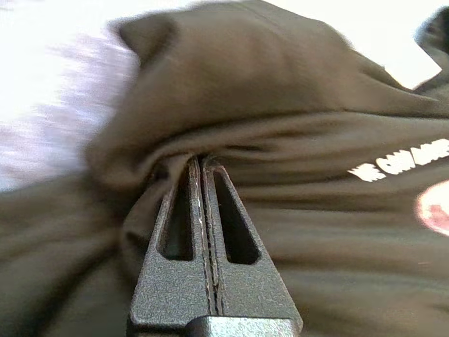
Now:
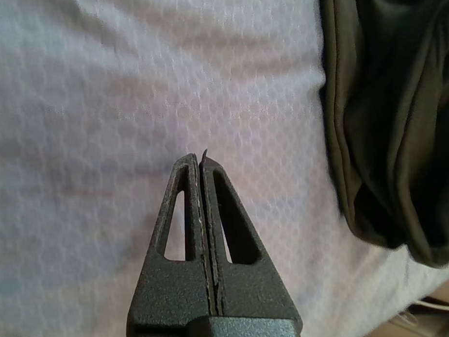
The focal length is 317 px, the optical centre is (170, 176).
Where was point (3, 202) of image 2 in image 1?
out of view
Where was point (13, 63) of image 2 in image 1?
out of view
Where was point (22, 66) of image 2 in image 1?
out of view
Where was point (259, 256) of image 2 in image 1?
on the gripper
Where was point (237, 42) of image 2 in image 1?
out of view
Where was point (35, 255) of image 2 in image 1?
out of view
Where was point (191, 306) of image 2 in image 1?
on the gripper
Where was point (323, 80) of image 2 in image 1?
out of view
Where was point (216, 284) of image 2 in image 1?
on the gripper
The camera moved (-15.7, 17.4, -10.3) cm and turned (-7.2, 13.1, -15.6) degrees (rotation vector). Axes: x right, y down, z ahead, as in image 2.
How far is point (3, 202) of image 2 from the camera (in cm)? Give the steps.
In image 1: out of view, so can't triangulate
Depth by eye ~ 10.5 cm
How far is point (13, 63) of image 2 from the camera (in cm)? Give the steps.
In image 1: out of view, so can't triangulate
Depth by eye ~ 10.0 cm
